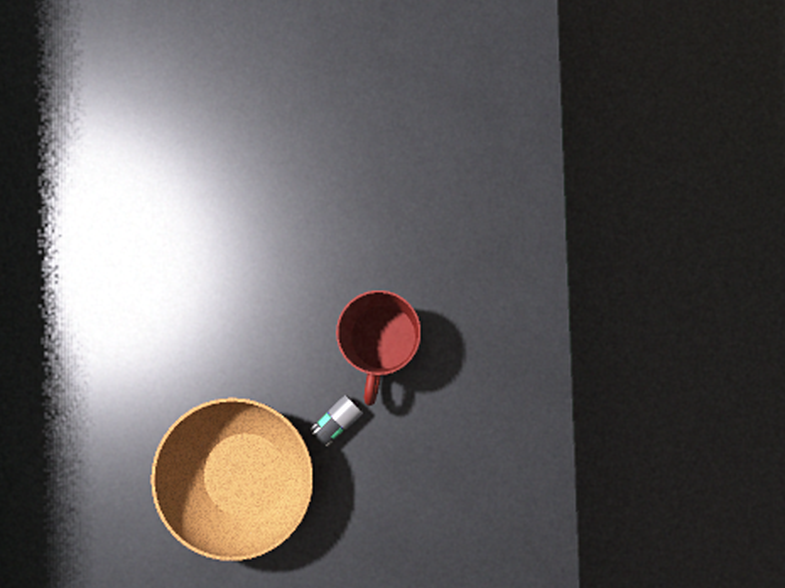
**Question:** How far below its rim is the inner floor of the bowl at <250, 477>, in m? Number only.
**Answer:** 0.056

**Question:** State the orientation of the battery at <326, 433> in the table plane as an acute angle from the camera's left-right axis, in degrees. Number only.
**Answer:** 44

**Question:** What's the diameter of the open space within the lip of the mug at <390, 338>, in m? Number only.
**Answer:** 0.077

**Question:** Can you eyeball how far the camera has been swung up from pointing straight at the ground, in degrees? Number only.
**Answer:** 8

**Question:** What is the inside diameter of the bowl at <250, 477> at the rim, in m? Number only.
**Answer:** 0.148

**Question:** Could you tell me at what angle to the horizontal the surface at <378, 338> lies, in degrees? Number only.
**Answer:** 0

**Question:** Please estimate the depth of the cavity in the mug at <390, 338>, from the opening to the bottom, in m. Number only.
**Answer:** 0.056

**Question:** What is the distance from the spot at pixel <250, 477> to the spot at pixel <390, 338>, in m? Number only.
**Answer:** 0.200

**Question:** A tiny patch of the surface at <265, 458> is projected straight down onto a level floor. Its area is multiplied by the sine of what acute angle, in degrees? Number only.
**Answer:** 90

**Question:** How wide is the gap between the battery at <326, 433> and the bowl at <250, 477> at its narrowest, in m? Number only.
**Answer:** 0.015

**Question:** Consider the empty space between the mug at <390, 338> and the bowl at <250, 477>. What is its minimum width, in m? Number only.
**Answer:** 0.069

